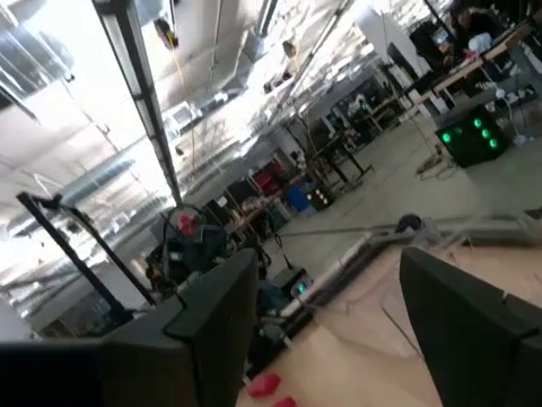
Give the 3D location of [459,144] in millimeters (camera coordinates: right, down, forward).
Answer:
(1859, -587, 3474)

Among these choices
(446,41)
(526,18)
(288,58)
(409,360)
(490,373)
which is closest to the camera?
(490,373)

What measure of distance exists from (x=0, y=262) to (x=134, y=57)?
12.043ft

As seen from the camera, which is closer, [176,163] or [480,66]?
[480,66]

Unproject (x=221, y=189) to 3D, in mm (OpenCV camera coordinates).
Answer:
(-722, -214, 5570)

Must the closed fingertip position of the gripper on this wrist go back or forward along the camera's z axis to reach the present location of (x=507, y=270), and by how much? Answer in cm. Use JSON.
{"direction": "forward", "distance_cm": 34.1}

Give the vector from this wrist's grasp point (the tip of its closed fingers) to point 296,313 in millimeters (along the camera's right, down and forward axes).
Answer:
(39, 227, 706)

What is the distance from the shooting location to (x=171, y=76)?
14.775 ft

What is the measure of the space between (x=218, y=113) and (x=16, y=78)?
10.073 feet

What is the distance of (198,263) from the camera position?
60.1 centimetres

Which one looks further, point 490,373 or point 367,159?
point 367,159

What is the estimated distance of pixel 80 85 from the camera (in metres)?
3.264

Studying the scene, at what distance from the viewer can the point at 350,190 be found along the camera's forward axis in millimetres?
5803

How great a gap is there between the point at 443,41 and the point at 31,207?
378.8 cm

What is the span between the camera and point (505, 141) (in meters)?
3.285

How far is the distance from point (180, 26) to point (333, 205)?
325.6 centimetres

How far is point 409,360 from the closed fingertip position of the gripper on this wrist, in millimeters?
410

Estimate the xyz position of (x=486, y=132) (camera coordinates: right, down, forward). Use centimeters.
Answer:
(198.8, -65.3, 322.3)

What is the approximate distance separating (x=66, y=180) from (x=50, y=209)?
116.20 inches

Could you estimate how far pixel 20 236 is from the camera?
4870 mm

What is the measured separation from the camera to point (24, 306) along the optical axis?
4.772m

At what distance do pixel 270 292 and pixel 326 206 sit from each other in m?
3.432

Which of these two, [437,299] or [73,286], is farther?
[73,286]

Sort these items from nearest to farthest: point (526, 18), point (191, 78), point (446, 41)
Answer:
point (526, 18)
point (446, 41)
point (191, 78)

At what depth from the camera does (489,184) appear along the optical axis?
2.897 metres

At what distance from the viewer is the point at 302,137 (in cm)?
554.3

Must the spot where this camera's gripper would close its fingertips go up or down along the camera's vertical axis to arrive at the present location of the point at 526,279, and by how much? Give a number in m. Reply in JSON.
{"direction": "down", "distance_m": 0.073}
